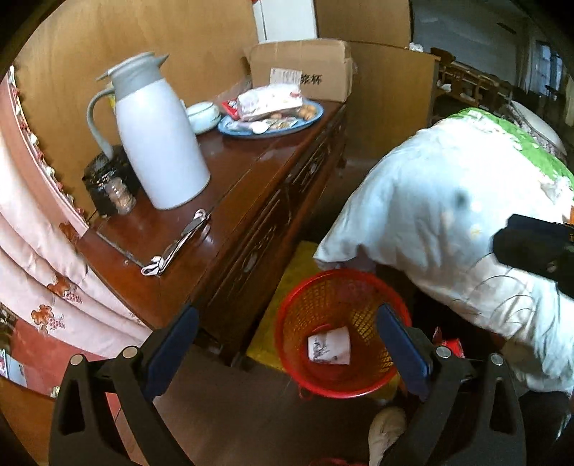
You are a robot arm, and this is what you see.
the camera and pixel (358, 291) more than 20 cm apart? Yes
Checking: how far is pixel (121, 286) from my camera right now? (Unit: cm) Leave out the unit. 28.3
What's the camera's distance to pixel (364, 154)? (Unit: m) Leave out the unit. 1.073
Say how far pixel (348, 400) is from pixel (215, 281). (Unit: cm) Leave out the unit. 55.4
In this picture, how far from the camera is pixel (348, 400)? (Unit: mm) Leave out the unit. 528
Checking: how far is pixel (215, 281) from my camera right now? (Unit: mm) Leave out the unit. 317
